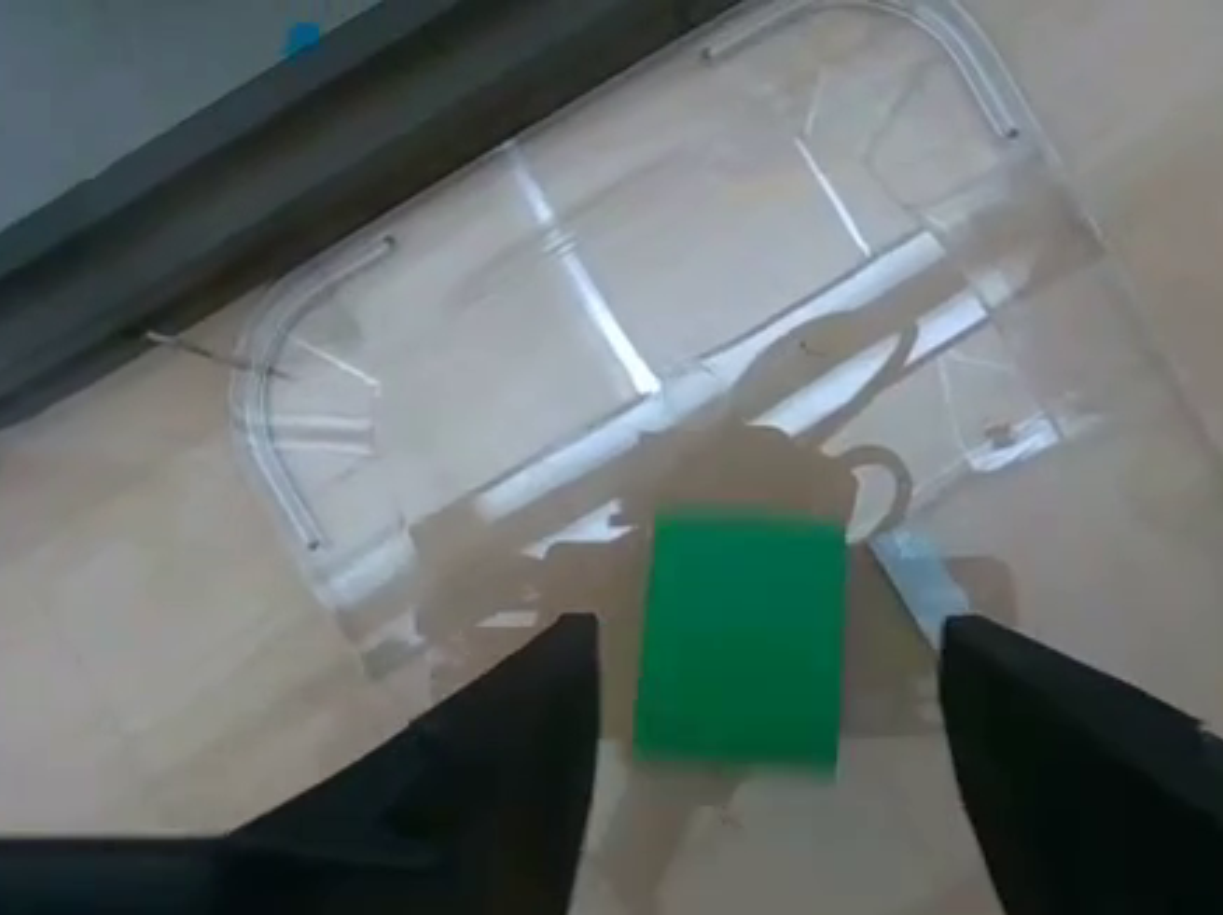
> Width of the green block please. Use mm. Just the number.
28
